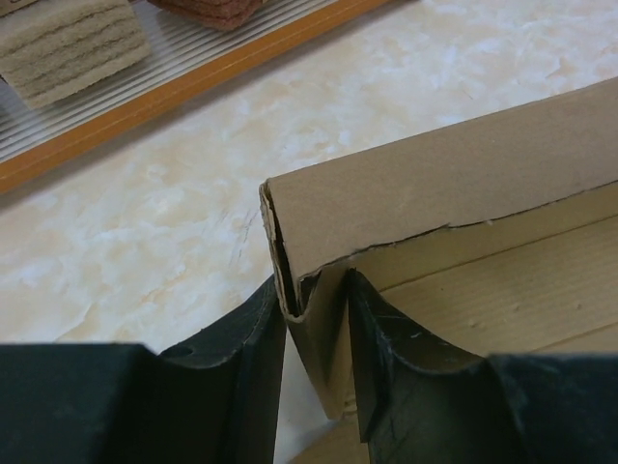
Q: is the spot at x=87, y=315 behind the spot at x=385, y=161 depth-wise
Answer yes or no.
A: Yes.
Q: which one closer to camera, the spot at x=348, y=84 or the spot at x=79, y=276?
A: The spot at x=79, y=276.
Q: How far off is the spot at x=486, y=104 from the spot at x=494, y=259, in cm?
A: 12cm.
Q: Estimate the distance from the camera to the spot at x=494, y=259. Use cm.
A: 19cm.
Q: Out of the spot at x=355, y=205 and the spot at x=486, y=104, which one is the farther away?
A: The spot at x=486, y=104.
